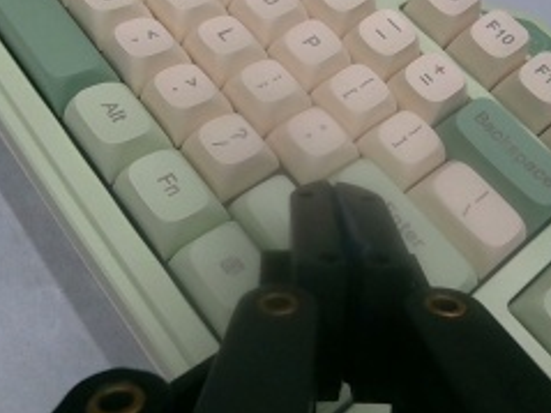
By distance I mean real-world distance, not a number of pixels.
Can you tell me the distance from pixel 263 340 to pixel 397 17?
11.1 centimetres

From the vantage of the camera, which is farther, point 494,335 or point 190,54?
point 190,54

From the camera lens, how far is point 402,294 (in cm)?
7.6

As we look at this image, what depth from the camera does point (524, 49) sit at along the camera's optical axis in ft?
0.458

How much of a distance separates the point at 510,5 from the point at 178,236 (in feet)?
0.619

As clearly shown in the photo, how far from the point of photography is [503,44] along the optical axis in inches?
5.48

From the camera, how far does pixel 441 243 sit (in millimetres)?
113

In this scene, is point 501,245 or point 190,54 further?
point 190,54

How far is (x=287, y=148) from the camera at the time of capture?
0.122 meters

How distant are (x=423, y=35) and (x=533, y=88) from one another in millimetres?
35

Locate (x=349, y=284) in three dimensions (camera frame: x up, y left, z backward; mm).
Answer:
(-12, -12, -78)

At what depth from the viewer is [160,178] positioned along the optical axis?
0.367 ft

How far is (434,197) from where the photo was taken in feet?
0.391

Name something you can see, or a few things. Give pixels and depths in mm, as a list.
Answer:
- keyboard (310, 49): 136 mm

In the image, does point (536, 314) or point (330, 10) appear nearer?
point (536, 314)

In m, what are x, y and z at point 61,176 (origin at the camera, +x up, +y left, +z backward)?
(0.007, 0.050, -0.117)

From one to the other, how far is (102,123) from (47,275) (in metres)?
0.041

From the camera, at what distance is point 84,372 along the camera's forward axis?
0.117 m
